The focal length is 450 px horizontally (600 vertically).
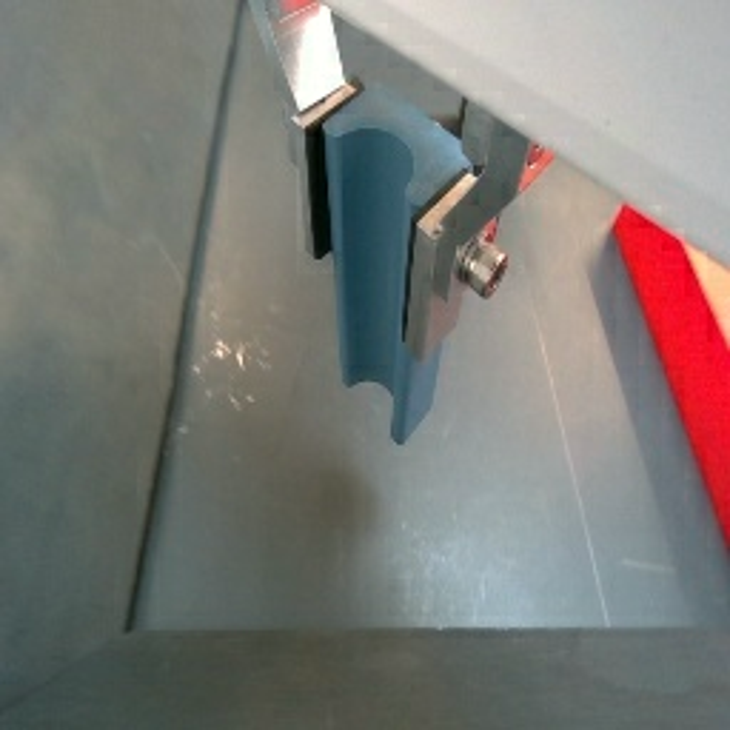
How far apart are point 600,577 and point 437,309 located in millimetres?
193

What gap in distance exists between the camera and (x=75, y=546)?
0.21 meters

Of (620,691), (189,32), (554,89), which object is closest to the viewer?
(554,89)

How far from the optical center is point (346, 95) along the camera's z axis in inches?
5.23

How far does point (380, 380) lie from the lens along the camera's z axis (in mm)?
210

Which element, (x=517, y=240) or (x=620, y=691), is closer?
(x=620, y=691)

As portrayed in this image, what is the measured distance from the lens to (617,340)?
0.31 m

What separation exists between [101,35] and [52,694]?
0.32 m

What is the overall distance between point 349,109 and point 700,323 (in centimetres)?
26.1

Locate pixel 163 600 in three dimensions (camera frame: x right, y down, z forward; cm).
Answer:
(-10.3, 9.4, 23.6)

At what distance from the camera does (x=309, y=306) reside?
0.32 meters

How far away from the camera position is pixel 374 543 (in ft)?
0.82

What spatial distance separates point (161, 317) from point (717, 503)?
351 mm

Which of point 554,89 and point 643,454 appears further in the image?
point 643,454

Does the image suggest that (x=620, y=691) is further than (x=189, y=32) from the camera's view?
No

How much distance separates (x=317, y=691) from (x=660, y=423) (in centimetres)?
24.7

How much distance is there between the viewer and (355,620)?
0.23 m

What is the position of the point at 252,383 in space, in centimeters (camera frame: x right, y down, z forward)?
(-6.8, 0.9, 29.2)

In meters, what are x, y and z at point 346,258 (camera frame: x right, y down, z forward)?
(-0.004, -0.028, 0.158)

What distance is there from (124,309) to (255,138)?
0.19 meters

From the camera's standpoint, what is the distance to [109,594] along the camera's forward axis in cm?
22.0

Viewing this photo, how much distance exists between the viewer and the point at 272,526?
253 mm

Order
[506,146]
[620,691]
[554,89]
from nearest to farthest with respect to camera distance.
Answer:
1. [554,89]
2. [506,146]
3. [620,691]
